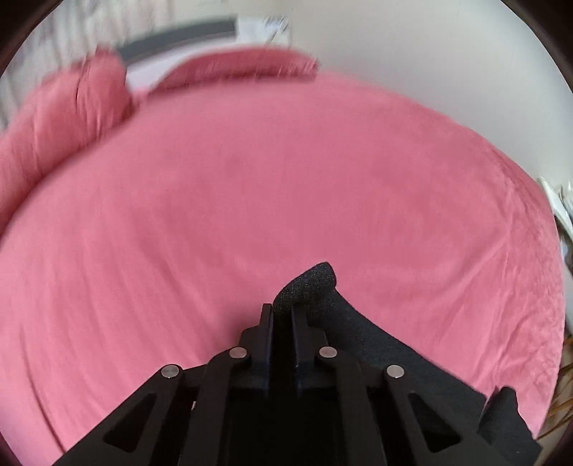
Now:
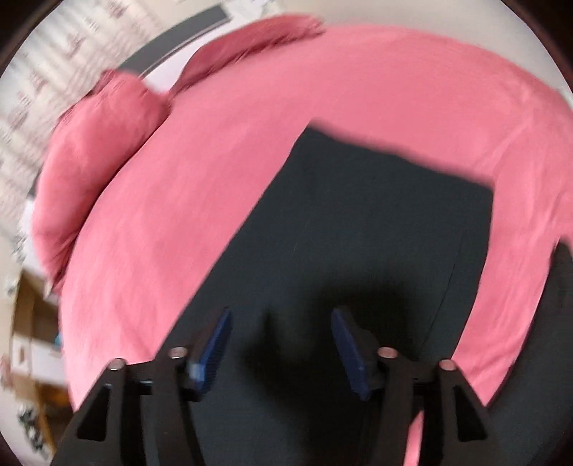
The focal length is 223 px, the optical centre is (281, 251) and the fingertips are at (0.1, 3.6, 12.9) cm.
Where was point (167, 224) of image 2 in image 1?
[74, 270]
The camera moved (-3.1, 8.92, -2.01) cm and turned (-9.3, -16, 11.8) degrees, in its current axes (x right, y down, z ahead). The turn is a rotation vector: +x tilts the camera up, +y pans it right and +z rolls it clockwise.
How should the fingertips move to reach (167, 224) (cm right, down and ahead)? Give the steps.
Same point in image 1: (74, 270)
Lens distortion: too large to triangulate
Depth by eye ~ 30.0 cm
Right of the camera ~ -17.0 cm
Down from the camera ~ -4.0 cm
Offset = (right, down, depth) - fingertips = (-17.0, -4.0, 30.0) - (0.1, 3.6, 12.9) = (-17.1, -7.6, 17.1) cm
Would the fingertips close on that exact spot? no
